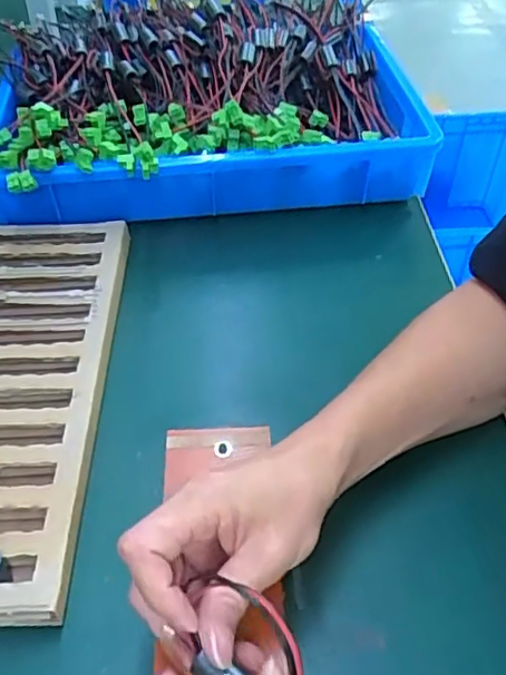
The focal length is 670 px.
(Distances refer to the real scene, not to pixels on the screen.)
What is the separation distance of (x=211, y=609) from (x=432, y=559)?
16.4cm

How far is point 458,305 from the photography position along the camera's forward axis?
461mm

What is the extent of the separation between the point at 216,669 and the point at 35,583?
5.08 inches

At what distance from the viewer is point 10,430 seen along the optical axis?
1.498ft

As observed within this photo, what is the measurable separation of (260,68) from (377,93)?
13.4 cm

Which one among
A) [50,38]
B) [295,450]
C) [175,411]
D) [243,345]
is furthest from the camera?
[50,38]

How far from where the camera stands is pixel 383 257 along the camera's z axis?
614 millimetres

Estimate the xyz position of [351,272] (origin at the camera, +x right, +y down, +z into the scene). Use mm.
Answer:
(90, -60, 608)

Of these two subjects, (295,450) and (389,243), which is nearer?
(295,450)

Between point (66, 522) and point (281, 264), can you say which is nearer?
point (66, 522)

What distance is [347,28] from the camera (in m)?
0.767

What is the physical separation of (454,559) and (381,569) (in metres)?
0.047

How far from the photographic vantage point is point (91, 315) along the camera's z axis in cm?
53.0

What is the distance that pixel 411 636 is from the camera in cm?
39.8

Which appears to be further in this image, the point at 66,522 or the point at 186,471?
the point at 186,471

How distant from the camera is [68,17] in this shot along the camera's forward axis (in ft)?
2.287

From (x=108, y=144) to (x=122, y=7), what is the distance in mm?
247

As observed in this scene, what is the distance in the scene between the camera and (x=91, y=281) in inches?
21.95

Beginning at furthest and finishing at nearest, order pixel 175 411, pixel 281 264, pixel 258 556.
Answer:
pixel 281 264
pixel 175 411
pixel 258 556

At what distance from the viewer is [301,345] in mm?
552

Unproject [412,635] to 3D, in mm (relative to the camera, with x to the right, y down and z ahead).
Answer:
(93, 173, 398)

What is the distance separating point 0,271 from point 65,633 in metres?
0.310

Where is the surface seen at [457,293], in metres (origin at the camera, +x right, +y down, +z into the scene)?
(0.143, -0.031, 0.471)
